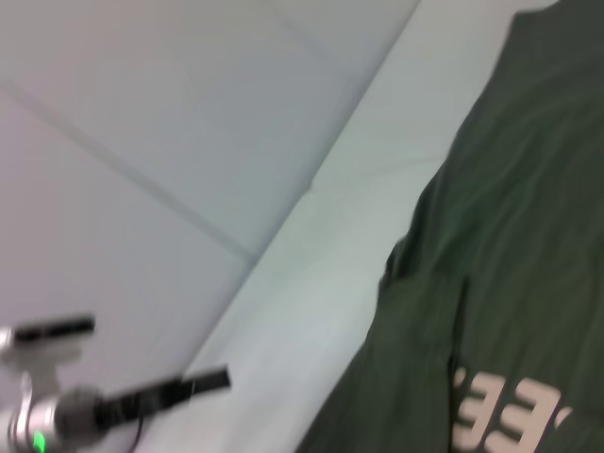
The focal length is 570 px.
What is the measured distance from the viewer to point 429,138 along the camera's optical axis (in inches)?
28.41

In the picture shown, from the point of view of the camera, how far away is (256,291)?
2.918ft

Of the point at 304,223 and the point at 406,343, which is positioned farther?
the point at 304,223

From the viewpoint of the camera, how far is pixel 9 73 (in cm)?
82.0

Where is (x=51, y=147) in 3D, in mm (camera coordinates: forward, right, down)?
(844, -375, -120)

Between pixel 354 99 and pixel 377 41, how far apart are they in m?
0.126

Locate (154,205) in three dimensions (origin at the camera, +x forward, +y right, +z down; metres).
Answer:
(0.912, -0.245, -0.038)

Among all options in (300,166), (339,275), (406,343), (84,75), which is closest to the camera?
(406,343)

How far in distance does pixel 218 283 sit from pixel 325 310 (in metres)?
0.342

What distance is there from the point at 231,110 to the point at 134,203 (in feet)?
0.740

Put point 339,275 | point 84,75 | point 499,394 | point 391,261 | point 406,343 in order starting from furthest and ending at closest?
point 84,75
point 339,275
point 391,261
point 406,343
point 499,394

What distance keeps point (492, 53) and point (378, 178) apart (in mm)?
210

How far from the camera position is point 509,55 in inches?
26.76

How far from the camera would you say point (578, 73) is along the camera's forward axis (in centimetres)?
54.6

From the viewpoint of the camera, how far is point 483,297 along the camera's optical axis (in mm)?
454

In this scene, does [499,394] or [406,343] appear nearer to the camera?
[499,394]

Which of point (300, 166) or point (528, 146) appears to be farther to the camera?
point (300, 166)

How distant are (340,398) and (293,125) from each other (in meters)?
0.617

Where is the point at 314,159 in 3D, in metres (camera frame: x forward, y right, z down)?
(1.040, 0.012, -0.127)

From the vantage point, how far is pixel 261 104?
0.993 metres

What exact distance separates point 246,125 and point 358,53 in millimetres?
272

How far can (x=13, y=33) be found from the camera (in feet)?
2.700

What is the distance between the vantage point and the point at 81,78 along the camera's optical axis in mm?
864
